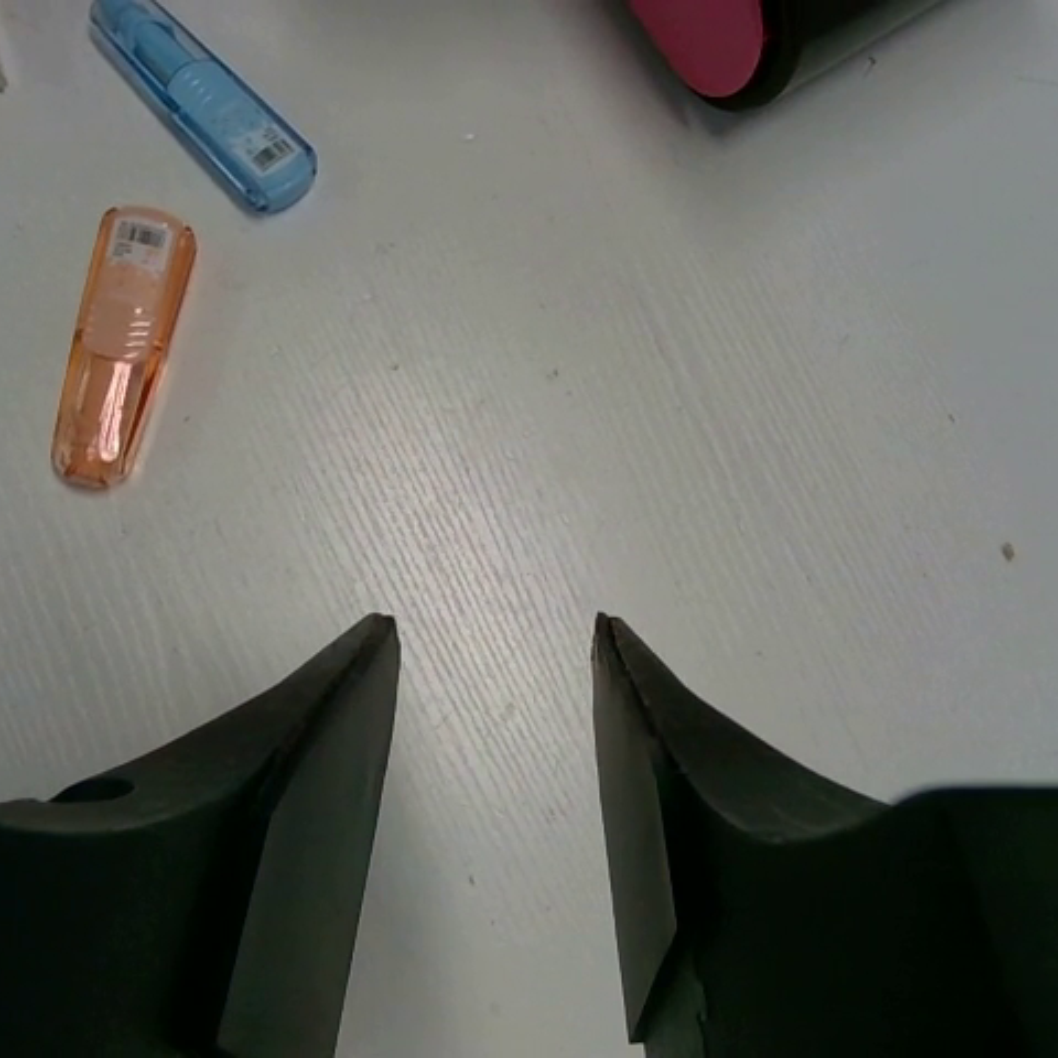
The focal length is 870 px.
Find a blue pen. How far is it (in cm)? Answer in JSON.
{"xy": [252, 148], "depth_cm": 26.8}
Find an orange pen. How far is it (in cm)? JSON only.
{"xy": [144, 252], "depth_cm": 25.5}
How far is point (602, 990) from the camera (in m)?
0.263
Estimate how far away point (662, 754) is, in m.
0.088
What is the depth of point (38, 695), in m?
0.240
